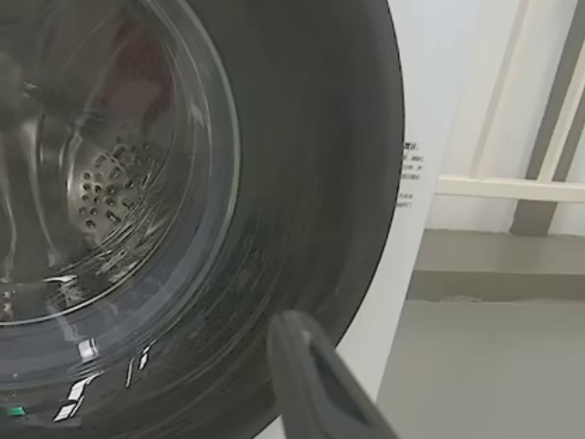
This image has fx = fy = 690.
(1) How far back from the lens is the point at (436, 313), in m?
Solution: 1.527 m.
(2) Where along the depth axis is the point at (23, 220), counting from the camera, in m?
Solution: Approximately 0.447 m.
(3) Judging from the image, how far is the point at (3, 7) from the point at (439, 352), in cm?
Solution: Roughly 113.8 cm.
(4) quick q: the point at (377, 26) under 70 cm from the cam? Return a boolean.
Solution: true
